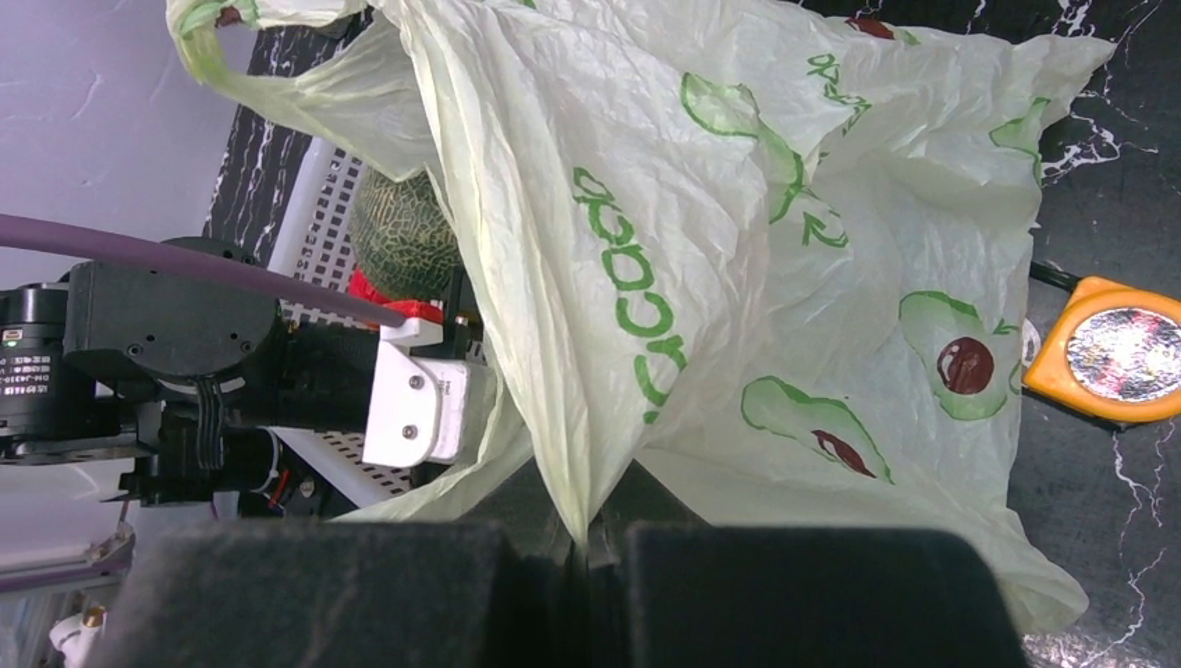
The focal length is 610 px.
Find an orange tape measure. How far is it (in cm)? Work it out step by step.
Pixel: (1105, 369)
Endpoints: (1100, 416), (1109, 280)
Apparent size = √((1109 - 1100)² + (416 - 280)²) = 136 px
True size ≈ 6.0 cm
Distance from the camera = focal length · true size / apparent size = 610 · 6.0 / 136 = 26.9 cm
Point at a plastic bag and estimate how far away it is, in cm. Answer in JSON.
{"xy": [736, 173], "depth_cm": 12.9}
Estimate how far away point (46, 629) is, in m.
0.81
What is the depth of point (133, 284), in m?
0.22
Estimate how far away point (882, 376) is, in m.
0.24
